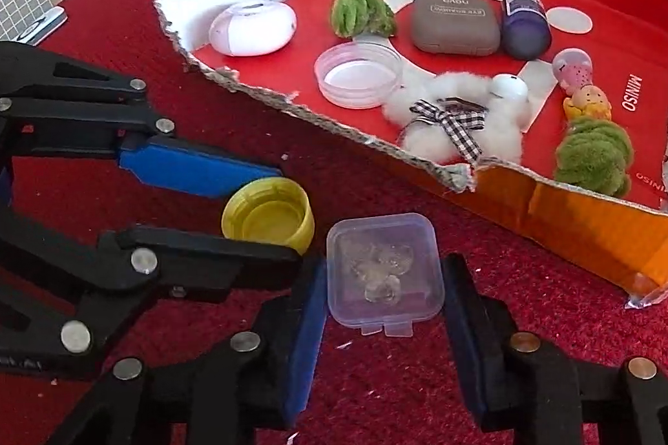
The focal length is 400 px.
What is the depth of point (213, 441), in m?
0.047
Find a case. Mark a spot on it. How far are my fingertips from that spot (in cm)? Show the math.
Where the fingertips would meet: at (384, 274), depth ≈ 12.9 cm
Case: at (385, 279), depth ≈ 10.2 cm
Ahead = object depth - fingertip depth = 10.2 - 12.9 = -2.7 cm
Right of the fingertips ≈ 0.0 cm
Down from the fingertips ≈ -0.6 cm
Straight-line distance = √(ahead² + right² + down²) = √((-2.7)² + 0.0² + (-0.6)²) = 2.8 cm
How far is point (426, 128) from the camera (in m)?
0.141
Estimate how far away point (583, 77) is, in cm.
16.1
